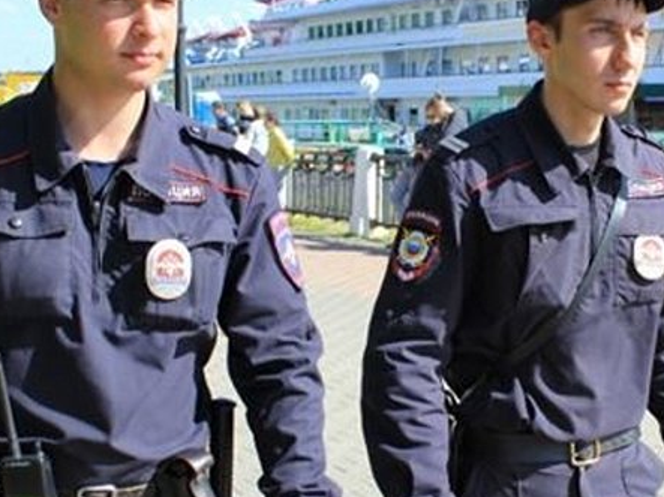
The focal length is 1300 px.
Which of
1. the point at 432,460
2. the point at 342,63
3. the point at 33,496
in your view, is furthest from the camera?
the point at 342,63

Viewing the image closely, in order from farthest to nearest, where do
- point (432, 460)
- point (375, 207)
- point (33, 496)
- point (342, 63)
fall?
point (342, 63)
point (375, 207)
point (432, 460)
point (33, 496)

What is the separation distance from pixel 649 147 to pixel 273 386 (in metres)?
1.15

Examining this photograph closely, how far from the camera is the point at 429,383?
2.65 m

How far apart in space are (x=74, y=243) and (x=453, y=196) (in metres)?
0.82

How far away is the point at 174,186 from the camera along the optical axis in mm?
2312

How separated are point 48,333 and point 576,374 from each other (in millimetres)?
1089

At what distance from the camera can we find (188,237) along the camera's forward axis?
229cm

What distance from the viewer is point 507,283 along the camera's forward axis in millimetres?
2699

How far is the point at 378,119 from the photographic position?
5341 centimetres

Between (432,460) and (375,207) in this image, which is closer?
(432,460)

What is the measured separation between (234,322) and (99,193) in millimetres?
350

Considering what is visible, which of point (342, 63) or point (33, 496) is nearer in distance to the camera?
point (33, 496)

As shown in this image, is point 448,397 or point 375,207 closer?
point 448,397

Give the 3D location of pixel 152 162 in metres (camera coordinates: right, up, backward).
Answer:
(-0.31, 0.15, -2.32)

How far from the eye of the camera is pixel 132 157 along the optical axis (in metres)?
2.31

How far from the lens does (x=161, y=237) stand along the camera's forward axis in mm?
2264

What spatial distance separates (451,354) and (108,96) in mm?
927

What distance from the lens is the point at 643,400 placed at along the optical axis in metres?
2.83

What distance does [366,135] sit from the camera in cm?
4842

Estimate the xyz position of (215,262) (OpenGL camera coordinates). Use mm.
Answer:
(-205, -25, -2331)

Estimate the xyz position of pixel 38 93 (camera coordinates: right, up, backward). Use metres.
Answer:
(-0.52, 0.28, -2.38)

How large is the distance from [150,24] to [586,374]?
1135 mm
